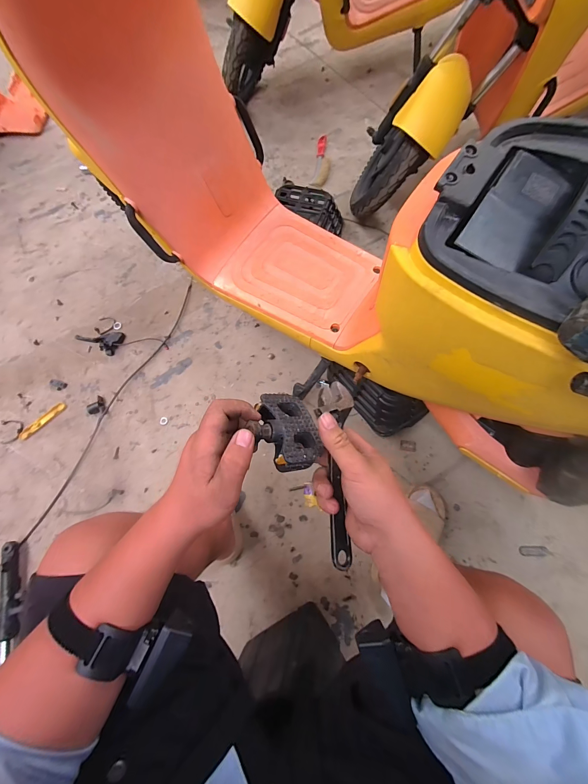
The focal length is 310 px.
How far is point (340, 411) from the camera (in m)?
0.333
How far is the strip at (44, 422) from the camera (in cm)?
93.3
